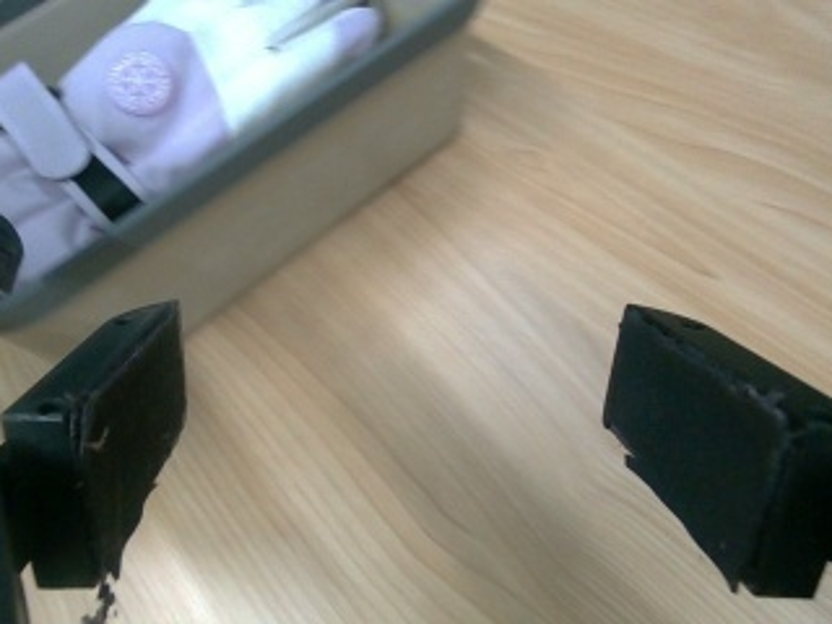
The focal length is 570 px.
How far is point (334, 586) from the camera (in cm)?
21.3
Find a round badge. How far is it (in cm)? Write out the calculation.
Position in the image: (139, 76)
Edge pixels: (107, 84), (170, 84)
Apparent span = 170 - 107 = 63 px
Real span ~ 2.8 cm
Distance from the camera = focal length * real span / apparent span = 570 * 2.8 / 63 = 25.3 cm
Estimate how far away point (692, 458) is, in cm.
7.7
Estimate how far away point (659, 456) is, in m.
0.084
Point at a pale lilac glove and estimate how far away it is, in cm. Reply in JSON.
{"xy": [204, 63], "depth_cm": 26.3}
